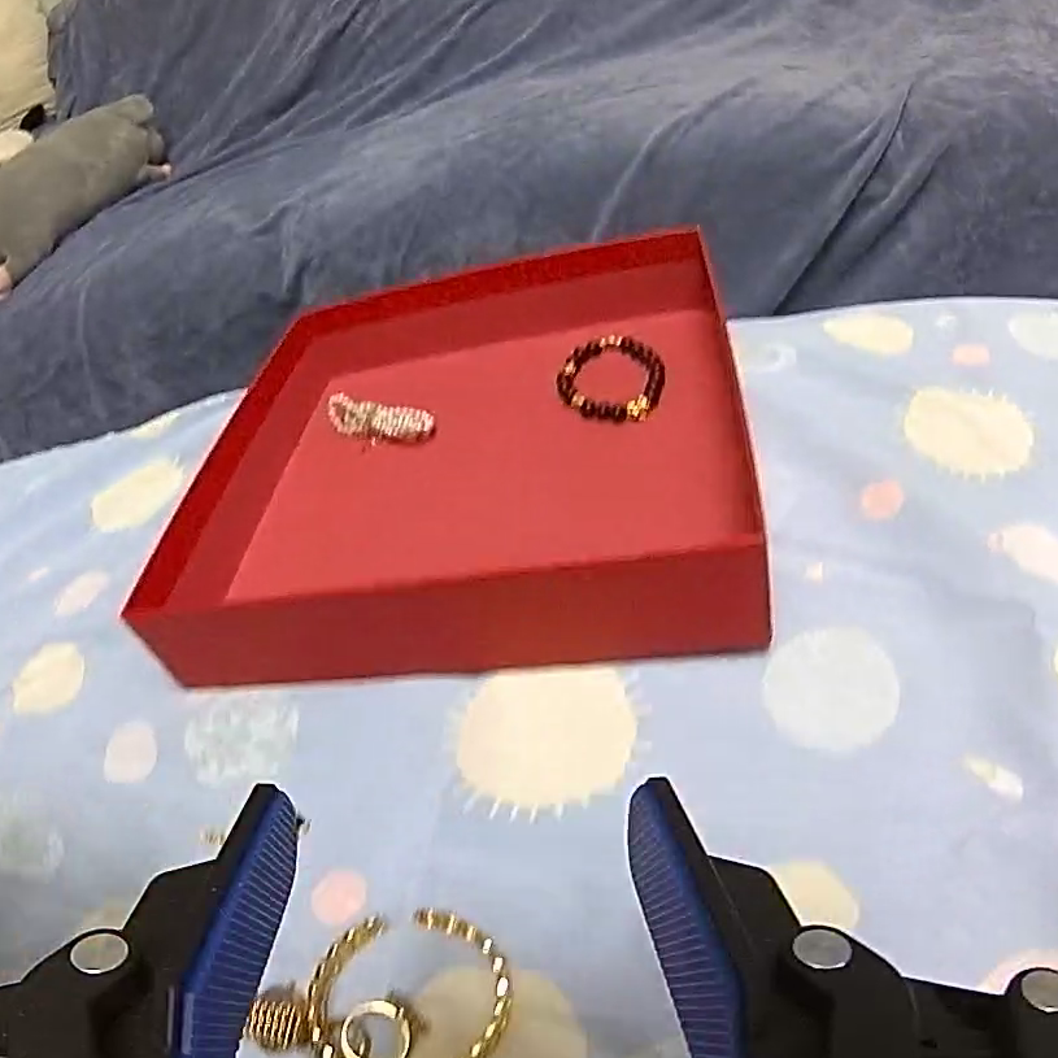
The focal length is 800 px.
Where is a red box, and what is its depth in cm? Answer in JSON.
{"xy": [539, 532], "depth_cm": 32.6}
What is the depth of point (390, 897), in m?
0.234
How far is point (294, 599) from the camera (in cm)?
26.9
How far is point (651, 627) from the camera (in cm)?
25.2
